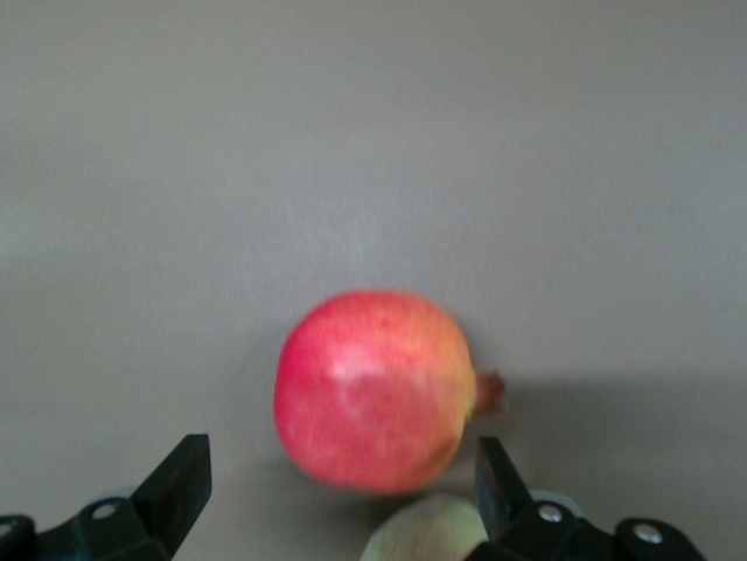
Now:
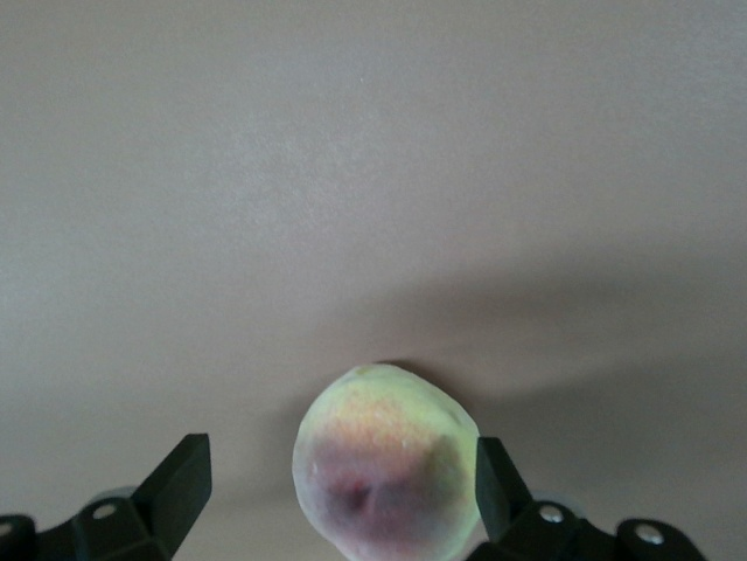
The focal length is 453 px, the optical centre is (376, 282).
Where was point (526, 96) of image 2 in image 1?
[639, 269]
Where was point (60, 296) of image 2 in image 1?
[142, 353]
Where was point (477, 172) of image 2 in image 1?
[582, 328]
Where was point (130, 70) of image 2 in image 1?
[271, 163]
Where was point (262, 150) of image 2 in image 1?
[379, 261]
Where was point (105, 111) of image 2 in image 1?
[238, 193]
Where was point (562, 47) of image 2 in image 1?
[677, 233]
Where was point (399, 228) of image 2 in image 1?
[497, 364]
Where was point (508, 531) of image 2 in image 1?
on the gripper
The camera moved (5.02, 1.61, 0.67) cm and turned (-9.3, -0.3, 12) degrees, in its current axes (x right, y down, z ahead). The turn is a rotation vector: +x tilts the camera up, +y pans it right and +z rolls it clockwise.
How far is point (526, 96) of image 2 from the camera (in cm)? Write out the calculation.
In image 1: (639, 269)
Lens distortion: small
With the camera's turn undone = (639, 269) rotated by (9.3, 0.3, -12) degrees = (633, 138)
Shift in x = 633 - 526 = 107 px
Pixels from centre = 633 - 376 = 257 px
Depth = (focal length · move right - pixels from centre · move ahead) / shift = (453 · 5.02 - 257 · 0.67) / 107 = (2274.06 - 172.19) / 107 = 2101.87 / 107 = 19.6 cm
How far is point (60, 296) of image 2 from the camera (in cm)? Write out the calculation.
In image 1: (142, 353)
Lens distortion: small
With the camera's turn undone = (142, 353) rotated by (9.3, 0.3, -12) degrees = (162, 325)
Shift in x = 162 - 60 = 102 px
Pixels from centre = 162 - 376 = -214 px
Depth = (focal length · move right - pixels from centre · move ahead) / shift = (453 · 5.02 - (-214) · 0.67) / 102 = (2274.06 - (-143.38)) / 102 = 2417.44 / 102 = 23.7 cm
